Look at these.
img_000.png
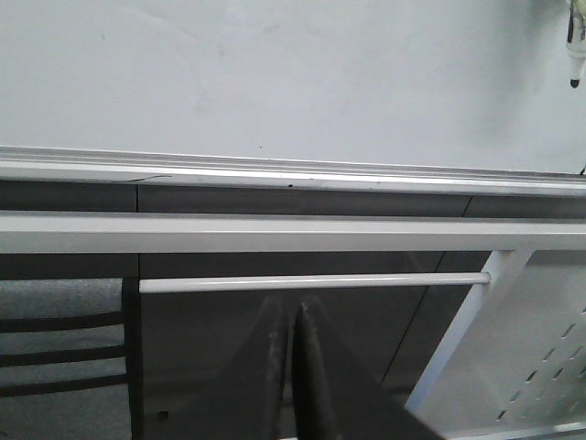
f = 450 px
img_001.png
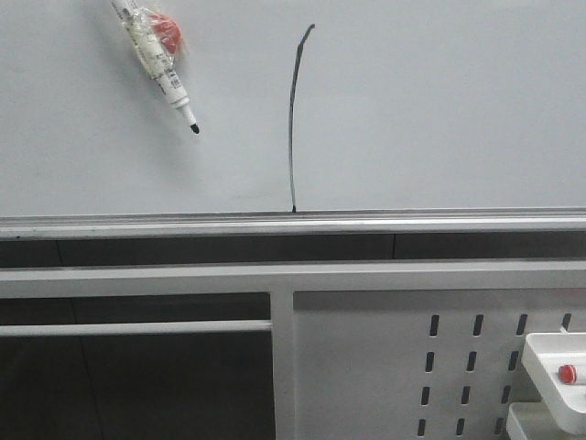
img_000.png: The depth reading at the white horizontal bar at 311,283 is 35.5 cm.
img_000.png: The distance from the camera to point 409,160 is 30.1 cm.
